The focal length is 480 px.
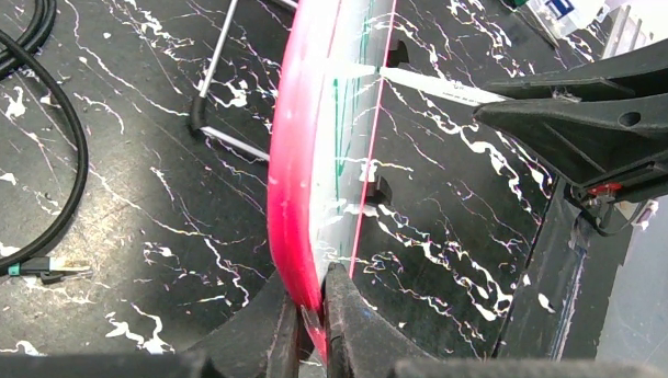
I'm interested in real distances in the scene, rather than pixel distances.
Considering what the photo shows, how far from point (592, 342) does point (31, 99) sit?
21.78 inches

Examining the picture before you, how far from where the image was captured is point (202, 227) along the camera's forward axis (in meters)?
0.331

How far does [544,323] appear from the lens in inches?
18.65

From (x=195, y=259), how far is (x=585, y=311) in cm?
41.5

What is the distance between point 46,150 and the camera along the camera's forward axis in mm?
295

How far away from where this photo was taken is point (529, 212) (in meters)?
0.506

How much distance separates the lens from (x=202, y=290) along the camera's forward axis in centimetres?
31.9

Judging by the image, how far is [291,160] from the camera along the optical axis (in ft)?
0.297

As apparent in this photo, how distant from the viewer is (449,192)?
1.501 feet

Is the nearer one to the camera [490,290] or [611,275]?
[490,290]

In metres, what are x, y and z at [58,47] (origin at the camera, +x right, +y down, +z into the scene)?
(-0.187, -0.096, 0.318)

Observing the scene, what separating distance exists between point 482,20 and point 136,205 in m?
0.441

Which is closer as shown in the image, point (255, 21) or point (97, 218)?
point (97, 218)

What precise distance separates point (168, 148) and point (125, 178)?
37 mm

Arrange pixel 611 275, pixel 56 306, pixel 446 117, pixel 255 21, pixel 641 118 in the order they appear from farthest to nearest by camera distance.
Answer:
1. pixel 611 275
2. pixel 446 117
3. pixel 255 21
4. pixel 56 306
5. pixel 641 118

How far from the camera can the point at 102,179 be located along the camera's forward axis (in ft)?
1.009

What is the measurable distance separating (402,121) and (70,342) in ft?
1.066

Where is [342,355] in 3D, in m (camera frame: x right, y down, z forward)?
(0.001, 0.027, 0.075)

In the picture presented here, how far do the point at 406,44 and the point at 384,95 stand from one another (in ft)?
0.237

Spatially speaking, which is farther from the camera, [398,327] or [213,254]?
[398,327]

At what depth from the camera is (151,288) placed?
30.3 centimetres

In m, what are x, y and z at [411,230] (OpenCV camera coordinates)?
(0.069, 0.037, 0.422)

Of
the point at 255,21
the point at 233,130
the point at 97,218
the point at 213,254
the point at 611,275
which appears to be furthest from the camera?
the point at 611,275
